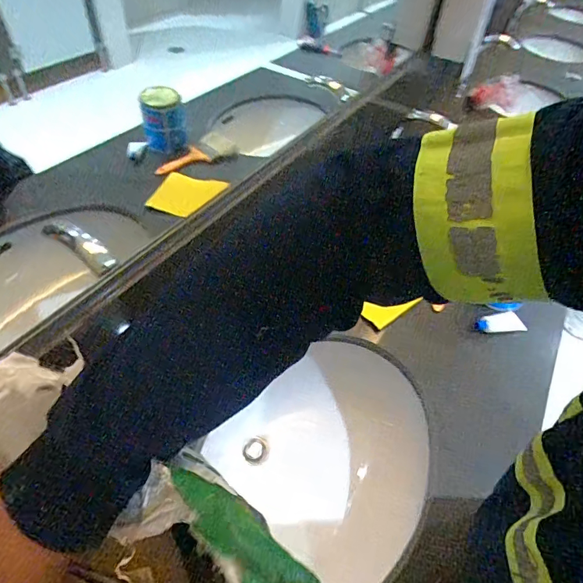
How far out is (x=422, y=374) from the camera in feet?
2.178

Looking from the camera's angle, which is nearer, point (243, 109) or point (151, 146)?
point (151, 146)

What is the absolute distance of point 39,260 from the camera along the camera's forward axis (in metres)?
0.928

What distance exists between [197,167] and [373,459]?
0.805 m

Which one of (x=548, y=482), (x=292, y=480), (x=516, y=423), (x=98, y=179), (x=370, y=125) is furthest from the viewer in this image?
(x=370, y=125)

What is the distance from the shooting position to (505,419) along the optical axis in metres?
0.644

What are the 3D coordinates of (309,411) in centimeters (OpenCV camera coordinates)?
(3.7, 23.9, 80.4)

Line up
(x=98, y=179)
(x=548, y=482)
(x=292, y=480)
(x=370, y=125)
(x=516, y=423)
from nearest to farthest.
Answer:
(x=548, y=482)
(x=516, y=423)
(x=292, y=480)
(x=98, y=179)
(x=370, y=125)

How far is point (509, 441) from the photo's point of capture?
64.8cm

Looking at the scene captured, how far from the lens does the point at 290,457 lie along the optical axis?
31.13 inches

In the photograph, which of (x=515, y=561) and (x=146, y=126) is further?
(x=146, y=126)

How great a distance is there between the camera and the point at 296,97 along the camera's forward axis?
49.54 inches

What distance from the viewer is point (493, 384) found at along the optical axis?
2.072 feet

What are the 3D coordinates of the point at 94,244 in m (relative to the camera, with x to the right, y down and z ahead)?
(-0.302, -0.073, 0.619)

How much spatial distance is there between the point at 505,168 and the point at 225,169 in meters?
0.969

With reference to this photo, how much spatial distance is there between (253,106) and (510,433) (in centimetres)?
117.5

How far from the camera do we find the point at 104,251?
623mm

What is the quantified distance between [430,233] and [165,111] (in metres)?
0.949

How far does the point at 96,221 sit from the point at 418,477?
864 millimetres

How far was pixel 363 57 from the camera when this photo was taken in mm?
1415

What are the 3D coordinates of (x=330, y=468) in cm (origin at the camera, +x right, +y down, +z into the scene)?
(7.5, 34.2, 77.8)

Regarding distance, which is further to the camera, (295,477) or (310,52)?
(310,52)

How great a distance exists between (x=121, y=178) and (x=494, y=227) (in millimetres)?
1001
